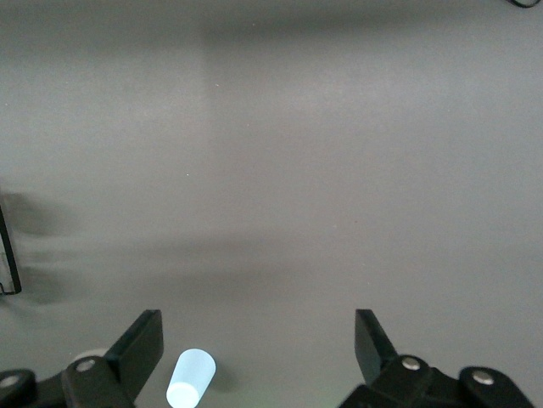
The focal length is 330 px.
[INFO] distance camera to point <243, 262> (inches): 23.4
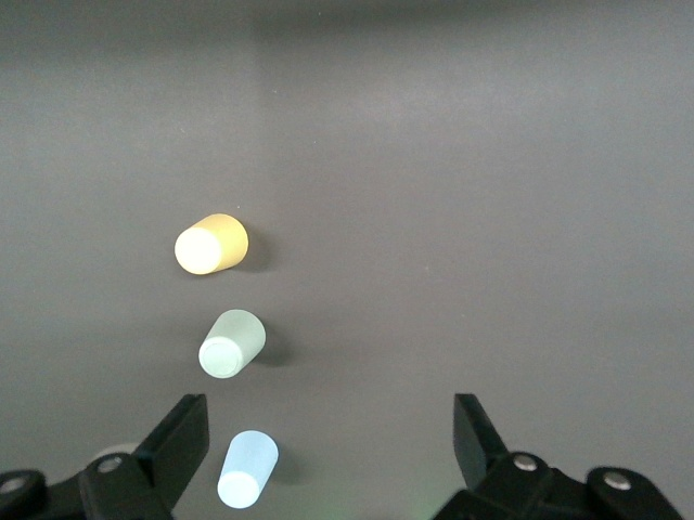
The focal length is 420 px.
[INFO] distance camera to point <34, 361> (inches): 24.3
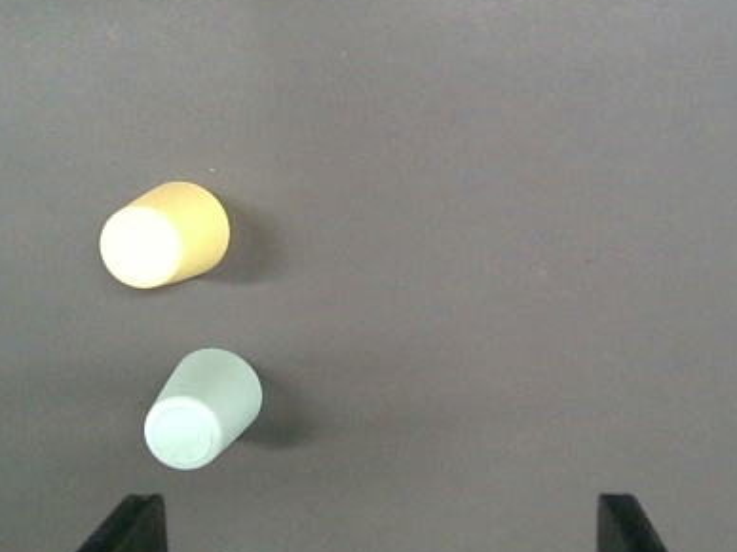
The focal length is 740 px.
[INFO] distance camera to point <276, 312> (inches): 23.5
